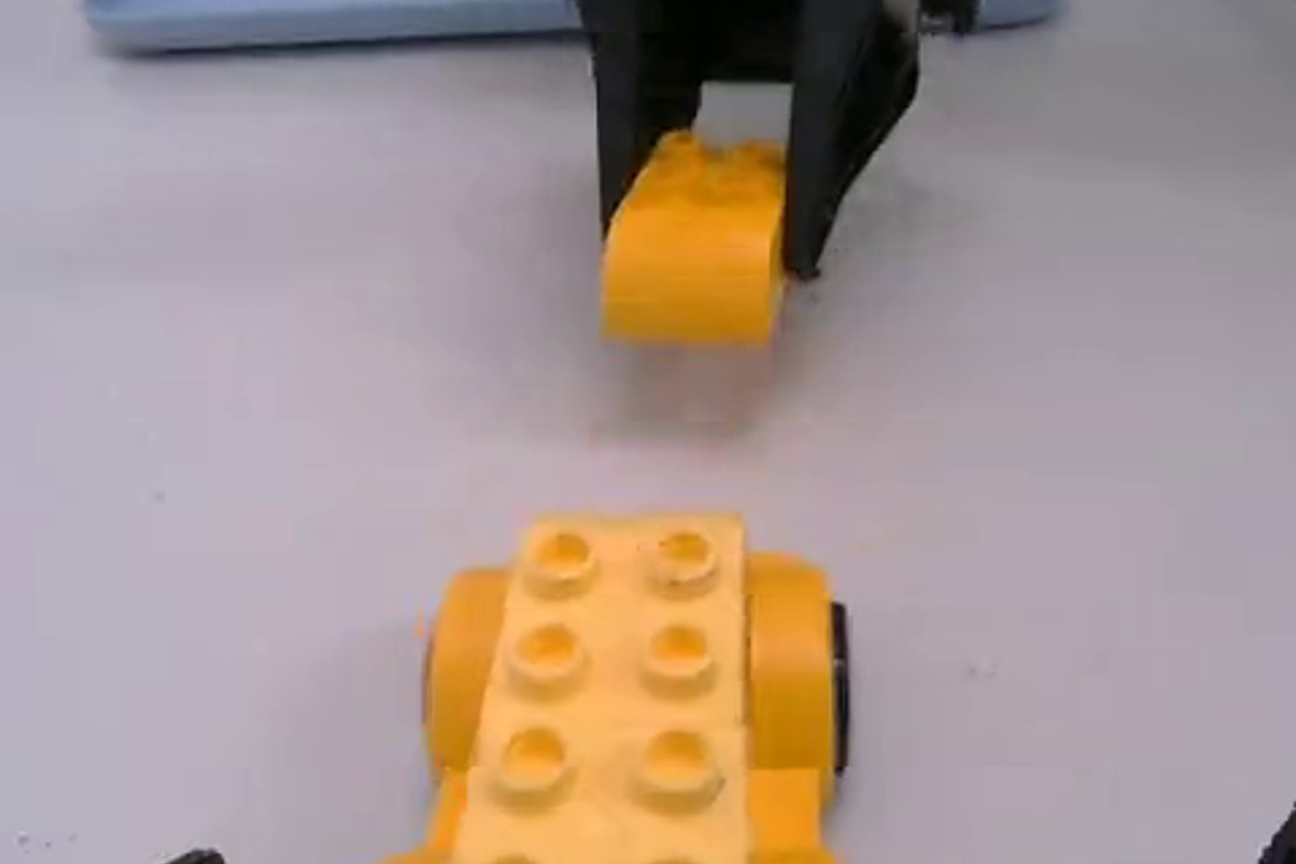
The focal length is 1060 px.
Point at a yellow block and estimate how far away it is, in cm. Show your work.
Pixel: (692, 276)
Edge pixels: (608, 237), (781, 237)
Apparent size = 781 - 608 = 173 px
Actual size ≈ 3.3 cm
Distance = focal length × actual size / apparent size = 1060 × 3.3 / 173 = 20.2 cm
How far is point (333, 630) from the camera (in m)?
0.187
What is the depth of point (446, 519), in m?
0.208
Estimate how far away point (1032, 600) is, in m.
0.193
